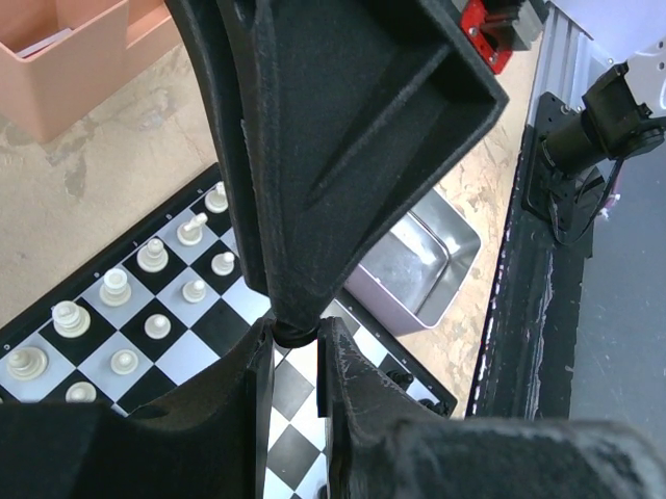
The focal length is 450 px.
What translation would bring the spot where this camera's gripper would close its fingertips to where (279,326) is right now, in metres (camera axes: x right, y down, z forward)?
(-0.006, -0.004, -0.021)

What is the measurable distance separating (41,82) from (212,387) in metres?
0.27

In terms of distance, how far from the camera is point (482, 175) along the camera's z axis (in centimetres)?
51.1

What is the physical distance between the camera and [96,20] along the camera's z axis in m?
0.27

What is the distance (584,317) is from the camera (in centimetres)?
49.7

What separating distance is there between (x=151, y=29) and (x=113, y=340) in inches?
9.07

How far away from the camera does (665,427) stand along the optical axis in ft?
1.62

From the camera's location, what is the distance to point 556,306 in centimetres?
48.3

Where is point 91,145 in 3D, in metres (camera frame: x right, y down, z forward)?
(-0.180, -0.078, 0.329)

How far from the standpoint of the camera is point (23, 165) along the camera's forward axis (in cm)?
30.5

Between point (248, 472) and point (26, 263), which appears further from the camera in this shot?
point (26, 263)

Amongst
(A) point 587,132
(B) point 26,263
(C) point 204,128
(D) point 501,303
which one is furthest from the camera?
(A) point 587,132

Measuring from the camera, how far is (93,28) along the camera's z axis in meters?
0.27

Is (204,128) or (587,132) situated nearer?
(204,128)

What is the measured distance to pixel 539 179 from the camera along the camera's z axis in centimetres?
53.8

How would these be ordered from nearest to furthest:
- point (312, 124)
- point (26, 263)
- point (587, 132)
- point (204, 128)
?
point (312, 124) < point (26, 263) < point (204, 128) < point (587, 132)

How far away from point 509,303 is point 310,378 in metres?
0.24

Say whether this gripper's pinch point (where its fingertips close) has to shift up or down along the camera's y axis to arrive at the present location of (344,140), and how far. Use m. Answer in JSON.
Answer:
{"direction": "up", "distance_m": 0.052}

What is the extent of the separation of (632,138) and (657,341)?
252 mm

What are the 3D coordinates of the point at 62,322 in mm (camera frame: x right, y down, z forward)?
(-147, 40, 240)

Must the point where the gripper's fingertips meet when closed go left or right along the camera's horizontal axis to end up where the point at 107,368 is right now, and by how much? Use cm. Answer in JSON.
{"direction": "left", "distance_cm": 13.0}

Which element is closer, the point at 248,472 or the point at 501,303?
the point at 248,472

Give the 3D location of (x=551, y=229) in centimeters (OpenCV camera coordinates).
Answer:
(25.5, -2.4, 52.4)

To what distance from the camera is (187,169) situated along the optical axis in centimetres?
35.7

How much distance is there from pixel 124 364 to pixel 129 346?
1.2 centimetres

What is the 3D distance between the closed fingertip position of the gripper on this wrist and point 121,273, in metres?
0.19

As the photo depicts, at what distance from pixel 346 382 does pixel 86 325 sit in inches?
9.41
